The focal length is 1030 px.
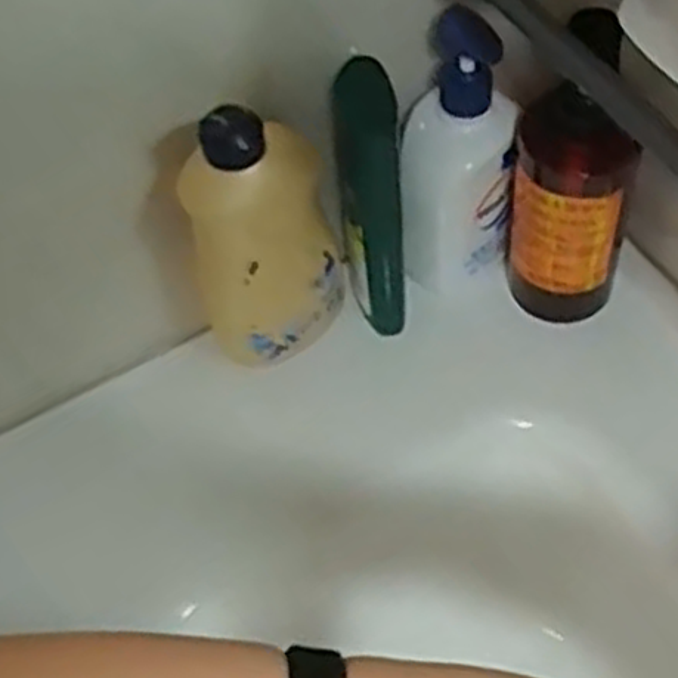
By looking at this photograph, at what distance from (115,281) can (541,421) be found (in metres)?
0.271

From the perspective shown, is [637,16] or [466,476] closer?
[637,16]

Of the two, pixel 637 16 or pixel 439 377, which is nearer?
pixel 637 16

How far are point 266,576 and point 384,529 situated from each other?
76mm

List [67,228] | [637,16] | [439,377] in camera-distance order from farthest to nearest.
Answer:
1. [439,377]
2. [67,228]
3. [637,16]

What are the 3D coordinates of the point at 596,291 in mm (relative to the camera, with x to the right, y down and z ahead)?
(174, -32, 683)

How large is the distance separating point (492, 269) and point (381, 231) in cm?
9.4

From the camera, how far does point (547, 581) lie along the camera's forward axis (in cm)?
61.0

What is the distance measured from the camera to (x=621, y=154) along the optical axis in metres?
0.596

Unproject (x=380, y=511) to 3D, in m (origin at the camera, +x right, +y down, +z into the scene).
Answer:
(0.026, 0.106, 0.626)

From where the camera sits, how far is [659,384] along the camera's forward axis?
647 millimetres

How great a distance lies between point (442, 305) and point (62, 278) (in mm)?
238

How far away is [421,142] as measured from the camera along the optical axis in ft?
2.107

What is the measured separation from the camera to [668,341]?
66.7 cm

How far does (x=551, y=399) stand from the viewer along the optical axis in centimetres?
64.6

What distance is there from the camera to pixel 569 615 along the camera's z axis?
1.987 feet

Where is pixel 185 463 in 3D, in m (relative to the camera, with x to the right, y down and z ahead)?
(-0.089, 0.074, 0.617)

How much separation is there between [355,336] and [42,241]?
0.658 feet

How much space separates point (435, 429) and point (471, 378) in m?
0.042

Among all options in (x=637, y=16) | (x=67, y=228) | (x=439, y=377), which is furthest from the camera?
(x=439, y=377)

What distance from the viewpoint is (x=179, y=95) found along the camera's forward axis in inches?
23.90

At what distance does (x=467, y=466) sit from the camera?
2.059 feet
